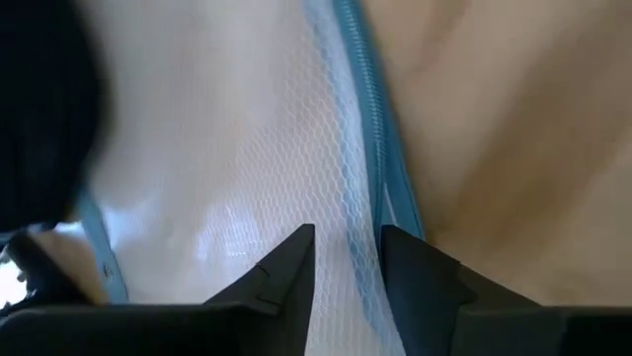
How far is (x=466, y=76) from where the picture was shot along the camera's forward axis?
9.8cm

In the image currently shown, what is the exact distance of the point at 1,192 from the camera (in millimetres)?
185

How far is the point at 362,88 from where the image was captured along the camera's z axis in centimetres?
11.0

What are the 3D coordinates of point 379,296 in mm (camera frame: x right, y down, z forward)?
(24, 45, 125)

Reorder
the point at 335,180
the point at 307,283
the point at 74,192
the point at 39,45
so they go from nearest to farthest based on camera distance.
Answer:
the point at 307,283, the point at 335,180, the point at 39,45, the point at 74,192

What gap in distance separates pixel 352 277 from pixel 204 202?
0.089m

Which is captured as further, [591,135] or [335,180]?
[335,180]

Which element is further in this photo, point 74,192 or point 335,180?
point 74,192

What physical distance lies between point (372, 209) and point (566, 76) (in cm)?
6.8

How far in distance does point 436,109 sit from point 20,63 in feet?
0.674

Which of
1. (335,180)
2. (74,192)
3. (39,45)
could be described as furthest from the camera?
(74,192)

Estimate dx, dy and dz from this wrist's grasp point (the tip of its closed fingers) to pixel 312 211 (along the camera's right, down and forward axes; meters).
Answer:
(-0.013, -0.006, 0.025)

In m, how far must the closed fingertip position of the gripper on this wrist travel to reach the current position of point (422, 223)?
0.027

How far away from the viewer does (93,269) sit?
24.6 centimetres

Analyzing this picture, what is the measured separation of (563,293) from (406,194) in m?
0.055

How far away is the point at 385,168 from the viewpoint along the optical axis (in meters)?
0.111

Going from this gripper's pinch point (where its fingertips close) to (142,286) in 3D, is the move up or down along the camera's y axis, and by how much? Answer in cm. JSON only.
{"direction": "down", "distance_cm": 5.4}

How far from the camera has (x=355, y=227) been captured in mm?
124

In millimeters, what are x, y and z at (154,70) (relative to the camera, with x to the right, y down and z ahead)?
(-86, -57, 166)

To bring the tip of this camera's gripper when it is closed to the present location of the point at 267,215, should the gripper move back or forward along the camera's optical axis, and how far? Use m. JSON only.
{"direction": "forward", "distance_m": 0.041}

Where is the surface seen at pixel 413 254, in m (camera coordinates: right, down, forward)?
(0.023, 0.018, 0.079)

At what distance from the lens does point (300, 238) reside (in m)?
0.088

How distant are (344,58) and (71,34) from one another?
16.4 cm

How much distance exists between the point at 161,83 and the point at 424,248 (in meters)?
0.153

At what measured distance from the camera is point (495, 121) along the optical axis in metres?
0.096

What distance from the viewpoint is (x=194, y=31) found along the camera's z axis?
14.7 centimetres

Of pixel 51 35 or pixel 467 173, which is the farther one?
pixel 51 35
